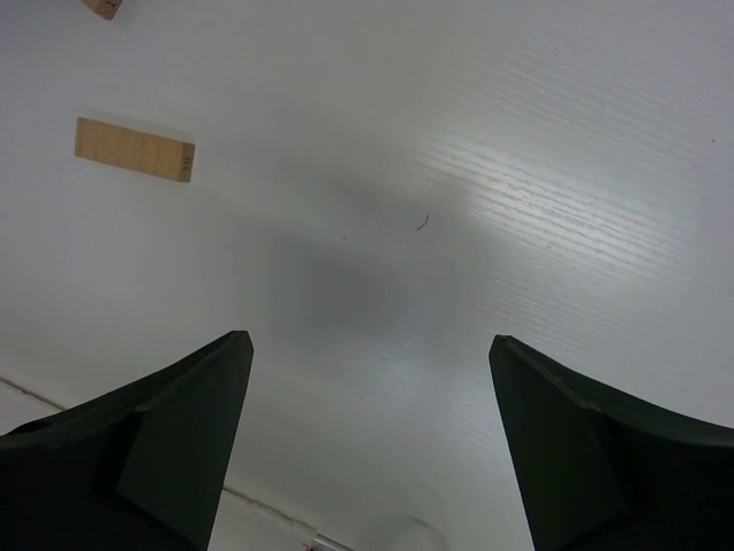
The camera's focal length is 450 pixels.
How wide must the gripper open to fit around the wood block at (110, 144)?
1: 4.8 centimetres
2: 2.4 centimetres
2
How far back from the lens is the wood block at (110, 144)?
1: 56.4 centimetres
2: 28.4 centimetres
2
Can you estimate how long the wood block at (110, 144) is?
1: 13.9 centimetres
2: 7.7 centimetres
2
